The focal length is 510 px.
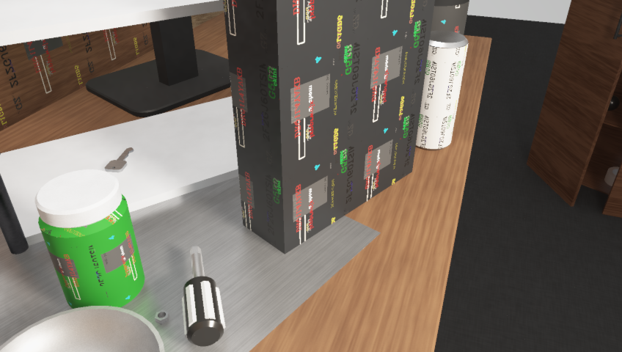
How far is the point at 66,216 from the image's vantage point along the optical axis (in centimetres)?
34.3

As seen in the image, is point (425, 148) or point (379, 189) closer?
point (379, 189)

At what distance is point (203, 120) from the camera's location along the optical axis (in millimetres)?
662

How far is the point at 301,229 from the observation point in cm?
46.0

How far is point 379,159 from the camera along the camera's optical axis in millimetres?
512

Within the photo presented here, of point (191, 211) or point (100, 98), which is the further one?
point (100, 98)

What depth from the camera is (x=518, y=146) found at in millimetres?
2552

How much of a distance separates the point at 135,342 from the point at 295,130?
0.642 ft

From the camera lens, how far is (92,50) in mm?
1031

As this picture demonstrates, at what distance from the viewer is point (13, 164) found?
1.864 ft

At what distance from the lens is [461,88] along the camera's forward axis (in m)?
0.779

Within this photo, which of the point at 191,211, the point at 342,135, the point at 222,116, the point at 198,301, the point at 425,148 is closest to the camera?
the point at 198,301

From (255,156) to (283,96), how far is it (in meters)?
0.072

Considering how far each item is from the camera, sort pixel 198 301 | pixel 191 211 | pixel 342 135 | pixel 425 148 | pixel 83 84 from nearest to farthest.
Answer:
pixel 198 301, pixel 342 135, pixel 191 211, pixel 425 148, pixel 83 84

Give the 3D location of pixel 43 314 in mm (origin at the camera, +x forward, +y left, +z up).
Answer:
(398, 210, -109)

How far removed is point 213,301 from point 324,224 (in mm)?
145

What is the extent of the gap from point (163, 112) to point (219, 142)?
13.8 centimetres

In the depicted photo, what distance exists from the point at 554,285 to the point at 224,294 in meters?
1.625

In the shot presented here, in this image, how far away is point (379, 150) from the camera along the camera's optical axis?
19.90 inches

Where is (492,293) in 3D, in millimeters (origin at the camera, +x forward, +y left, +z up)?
(1704, -612, -397)

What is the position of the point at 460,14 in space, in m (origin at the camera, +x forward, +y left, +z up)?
(0.607, -0.180, 0.194)

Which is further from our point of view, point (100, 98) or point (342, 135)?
point (100, 98)

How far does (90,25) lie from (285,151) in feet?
0.621
